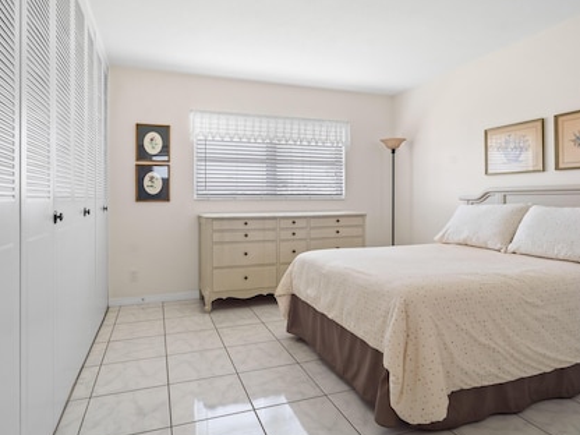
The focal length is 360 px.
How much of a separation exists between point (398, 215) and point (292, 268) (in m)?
2.34

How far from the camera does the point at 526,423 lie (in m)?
1.89

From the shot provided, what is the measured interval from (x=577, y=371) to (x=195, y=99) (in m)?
3.79

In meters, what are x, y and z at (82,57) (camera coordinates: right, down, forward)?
(-1.40, -1.08, 2.33)

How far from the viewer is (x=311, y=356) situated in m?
2.64

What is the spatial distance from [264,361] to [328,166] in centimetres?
266

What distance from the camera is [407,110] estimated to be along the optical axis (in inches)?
179

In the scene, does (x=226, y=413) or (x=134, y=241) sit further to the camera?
(x=134, y=241)

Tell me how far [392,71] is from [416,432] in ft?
11.0

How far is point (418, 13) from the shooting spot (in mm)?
2651

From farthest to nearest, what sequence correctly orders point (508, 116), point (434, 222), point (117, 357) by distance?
point (434, 222) → point (508, 116) → point (117, 357)

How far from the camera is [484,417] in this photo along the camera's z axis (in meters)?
1.89

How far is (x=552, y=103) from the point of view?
299 centimetres

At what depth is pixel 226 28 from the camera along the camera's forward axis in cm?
279

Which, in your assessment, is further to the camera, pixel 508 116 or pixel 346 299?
pixel 508 116

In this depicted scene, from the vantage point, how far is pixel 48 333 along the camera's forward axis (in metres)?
1.60

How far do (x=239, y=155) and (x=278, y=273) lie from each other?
1414mm

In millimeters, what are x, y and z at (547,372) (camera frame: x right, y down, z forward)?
(1343, 805, 2022)

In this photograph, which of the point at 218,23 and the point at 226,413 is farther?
the point at 218,23

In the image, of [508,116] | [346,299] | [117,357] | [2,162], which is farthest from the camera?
[508,116]

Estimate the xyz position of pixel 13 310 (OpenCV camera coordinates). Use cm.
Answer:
(-93, 31, 120)

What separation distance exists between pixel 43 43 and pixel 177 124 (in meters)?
2.34

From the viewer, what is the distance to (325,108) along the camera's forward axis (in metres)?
4.43
